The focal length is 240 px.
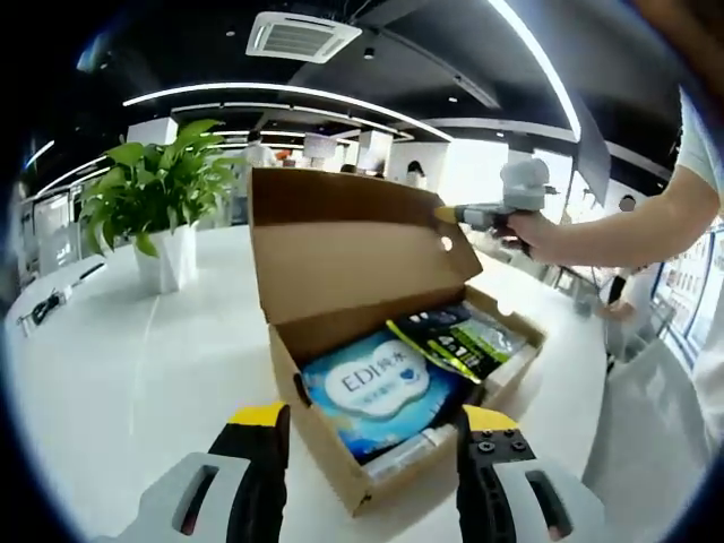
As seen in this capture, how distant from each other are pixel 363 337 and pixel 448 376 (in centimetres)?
10.3

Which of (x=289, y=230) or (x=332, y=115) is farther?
(x=332, y=115)

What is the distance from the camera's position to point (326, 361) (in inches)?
9.26

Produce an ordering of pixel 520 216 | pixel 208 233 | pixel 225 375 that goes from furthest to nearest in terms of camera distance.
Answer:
pixel 208 233
pixel 520 216
pixel 225 375

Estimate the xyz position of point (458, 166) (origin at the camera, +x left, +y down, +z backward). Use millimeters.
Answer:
(-1885, -2878, -4516)

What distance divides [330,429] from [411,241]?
0.894 ft

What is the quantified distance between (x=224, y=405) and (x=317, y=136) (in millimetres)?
3403

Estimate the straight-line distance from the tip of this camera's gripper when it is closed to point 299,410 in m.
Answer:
0.078

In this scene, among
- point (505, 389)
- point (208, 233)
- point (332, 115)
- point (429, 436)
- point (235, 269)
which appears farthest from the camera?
point (332, 115)

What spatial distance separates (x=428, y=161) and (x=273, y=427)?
6.095 metres

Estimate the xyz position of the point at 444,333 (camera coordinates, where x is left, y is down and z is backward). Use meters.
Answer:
(-0.081, 0.042, -0.265)

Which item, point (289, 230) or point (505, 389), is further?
point (289, 230)

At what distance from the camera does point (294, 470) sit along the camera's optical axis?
0.157m

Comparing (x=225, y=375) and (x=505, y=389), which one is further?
(x=225, y=375)

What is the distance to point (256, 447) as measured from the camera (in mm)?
64

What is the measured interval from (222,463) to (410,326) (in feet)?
0.788

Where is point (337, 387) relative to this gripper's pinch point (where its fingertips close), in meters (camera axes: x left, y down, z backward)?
(0.031, 0.034, -0.086)

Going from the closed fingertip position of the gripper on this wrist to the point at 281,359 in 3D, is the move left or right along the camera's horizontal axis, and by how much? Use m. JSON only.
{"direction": "left", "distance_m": 0.071}

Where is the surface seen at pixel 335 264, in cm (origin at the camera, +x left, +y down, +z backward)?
(4.1, -3.4, -25.1)

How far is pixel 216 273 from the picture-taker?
458 millimetres

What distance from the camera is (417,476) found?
6.54 inches

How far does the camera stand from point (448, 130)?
4219 millimetres

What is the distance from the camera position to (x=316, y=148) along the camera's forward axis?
272.2 centimetres

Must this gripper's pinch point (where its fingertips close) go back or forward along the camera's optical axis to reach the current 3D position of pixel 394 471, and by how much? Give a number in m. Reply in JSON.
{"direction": "forward", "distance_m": 0.020}

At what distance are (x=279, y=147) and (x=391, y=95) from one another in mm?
3602

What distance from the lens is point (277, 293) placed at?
0.674ft

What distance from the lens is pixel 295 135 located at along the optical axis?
16.695 feet
